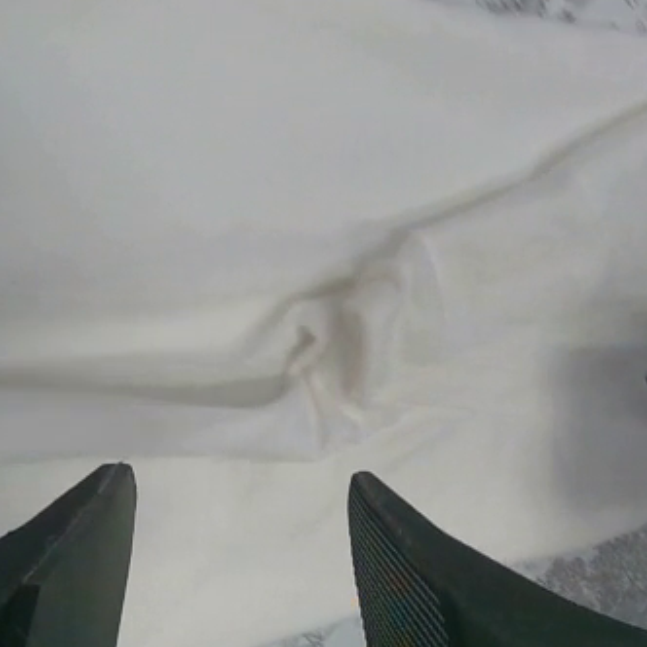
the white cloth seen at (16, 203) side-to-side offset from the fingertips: 6 centimetres to the left
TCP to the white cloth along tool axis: 8 centimetres
